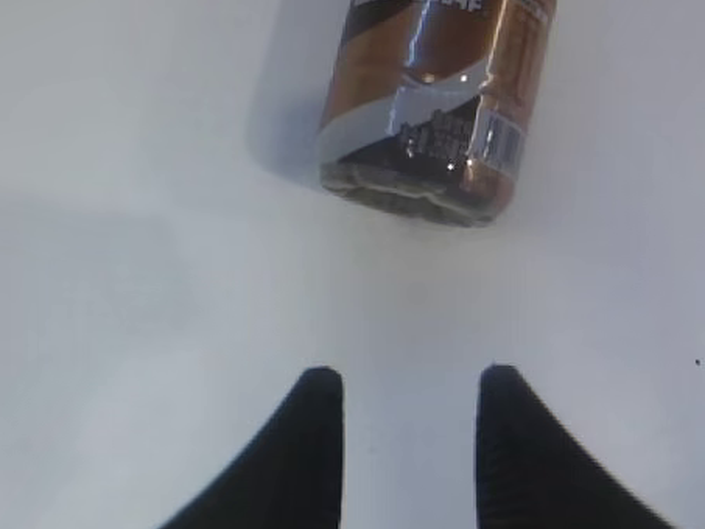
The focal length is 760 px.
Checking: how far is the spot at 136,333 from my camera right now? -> 24.4 cm.
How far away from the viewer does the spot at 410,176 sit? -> 19.0 cm.
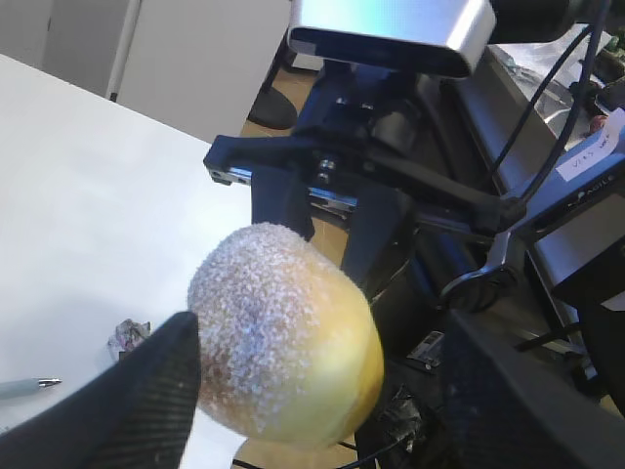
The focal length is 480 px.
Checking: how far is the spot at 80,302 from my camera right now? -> 43.5 cm.
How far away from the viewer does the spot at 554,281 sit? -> 191.4 cm.
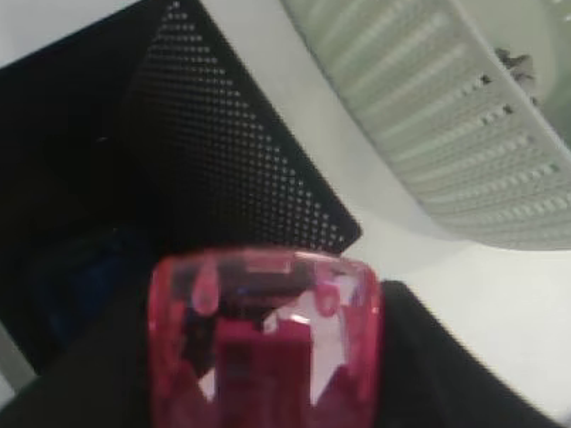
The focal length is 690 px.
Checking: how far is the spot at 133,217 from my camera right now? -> 23.4 cm.
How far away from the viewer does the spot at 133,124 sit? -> 20.6 cm.
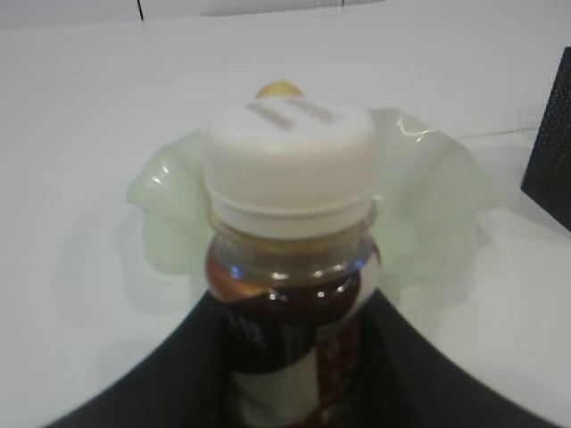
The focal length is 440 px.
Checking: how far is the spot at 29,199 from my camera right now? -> 36.1 cm.
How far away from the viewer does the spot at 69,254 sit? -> 30.3 cm.
